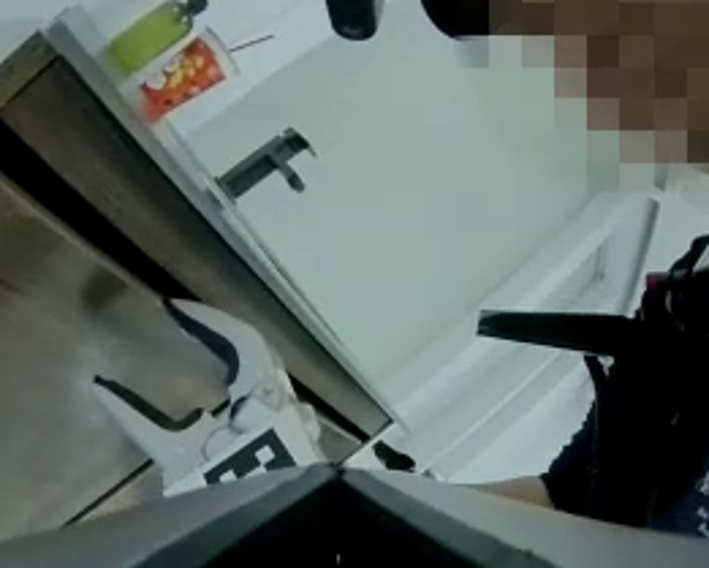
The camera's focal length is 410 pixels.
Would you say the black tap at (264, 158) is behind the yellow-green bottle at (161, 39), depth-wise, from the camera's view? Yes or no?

Yes

